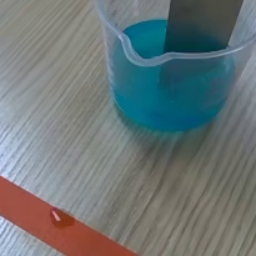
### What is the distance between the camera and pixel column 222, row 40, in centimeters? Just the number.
26.7

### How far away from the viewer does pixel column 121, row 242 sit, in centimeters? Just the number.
26.8

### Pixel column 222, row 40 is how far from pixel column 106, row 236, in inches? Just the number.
4.8

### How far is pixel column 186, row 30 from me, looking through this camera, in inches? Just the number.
10.2

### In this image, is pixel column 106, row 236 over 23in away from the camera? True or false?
false

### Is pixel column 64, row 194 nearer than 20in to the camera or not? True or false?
true

